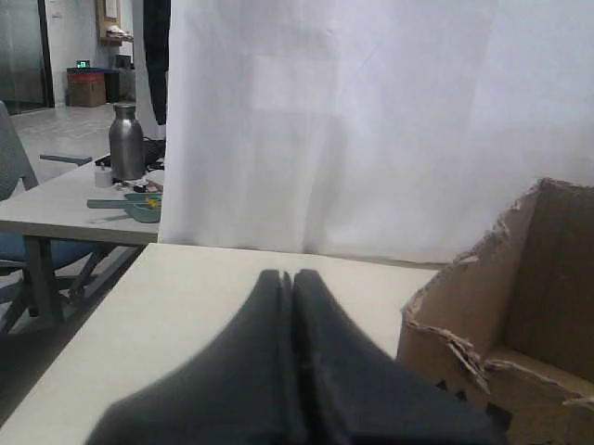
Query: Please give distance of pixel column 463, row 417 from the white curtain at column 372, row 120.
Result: About 0.627 m
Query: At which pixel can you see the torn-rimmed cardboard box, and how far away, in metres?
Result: column 519, row 316, 0.489 m
